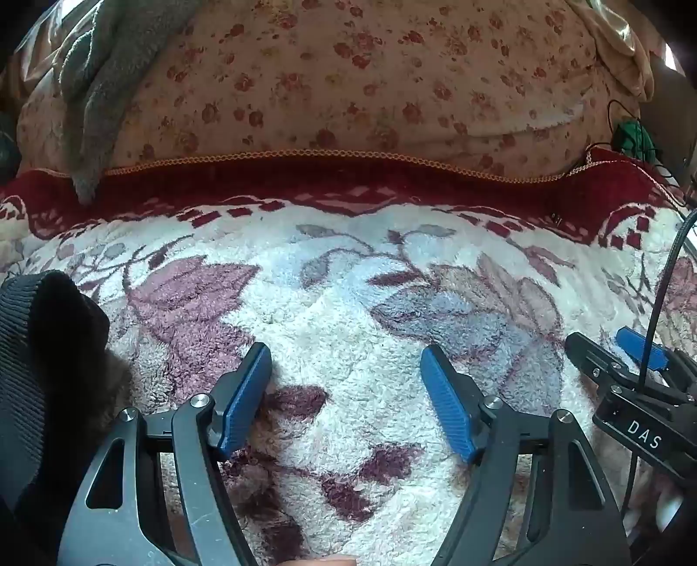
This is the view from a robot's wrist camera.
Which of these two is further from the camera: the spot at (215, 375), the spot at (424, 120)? the spot at (424, 120)
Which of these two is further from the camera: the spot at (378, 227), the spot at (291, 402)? the spot at (378, 227)
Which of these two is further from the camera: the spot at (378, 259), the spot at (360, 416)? the spot at (378, 259)
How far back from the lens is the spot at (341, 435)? 9.8 cm
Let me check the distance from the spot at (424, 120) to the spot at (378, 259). 23.6 cm
